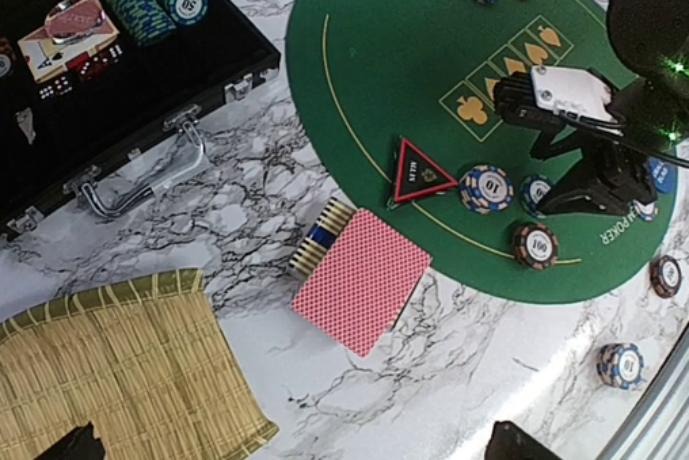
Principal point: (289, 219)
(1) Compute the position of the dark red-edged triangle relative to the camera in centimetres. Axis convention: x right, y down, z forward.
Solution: (10.9, -3.5, 36.6)
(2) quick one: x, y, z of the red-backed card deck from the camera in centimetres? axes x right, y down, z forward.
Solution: (4.5, 5.3, 30.7)
